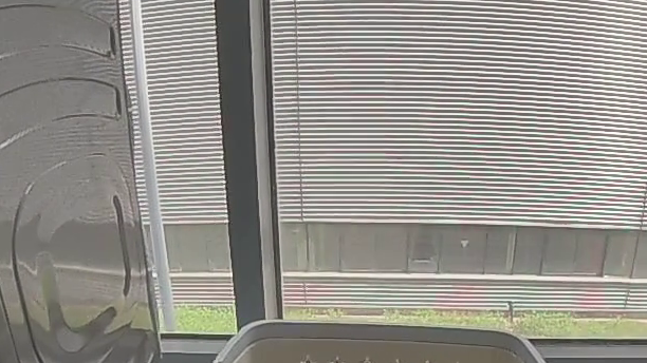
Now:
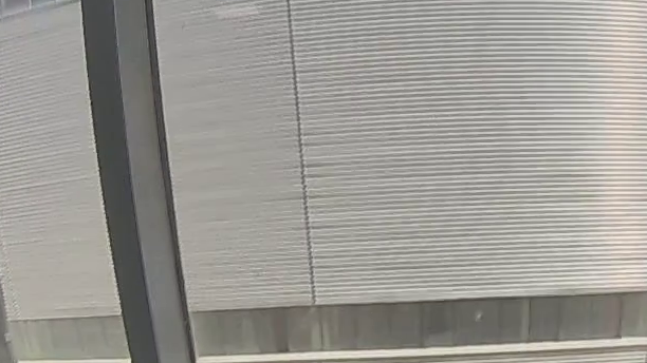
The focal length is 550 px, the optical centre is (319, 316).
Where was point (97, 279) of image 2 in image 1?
[182, 141]
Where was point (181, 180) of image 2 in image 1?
[281, 46]
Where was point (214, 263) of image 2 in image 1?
[306, 130]
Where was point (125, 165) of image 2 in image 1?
[243, 19]
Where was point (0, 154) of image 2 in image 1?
hidden
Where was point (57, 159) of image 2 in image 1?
[149, 18]
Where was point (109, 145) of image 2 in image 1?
out of view
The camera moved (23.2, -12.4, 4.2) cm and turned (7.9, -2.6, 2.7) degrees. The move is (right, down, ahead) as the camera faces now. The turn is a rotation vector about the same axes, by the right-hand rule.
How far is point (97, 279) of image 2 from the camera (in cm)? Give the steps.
Match in image 1: (182, 141)
Lens distortion: too large to triangulate
Depth ≈ 117.2 cm
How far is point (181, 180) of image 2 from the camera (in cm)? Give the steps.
Match in image 1: (281, 46)
Lens distortion: too large to triangulate
Depth ≈ 109.6 cm
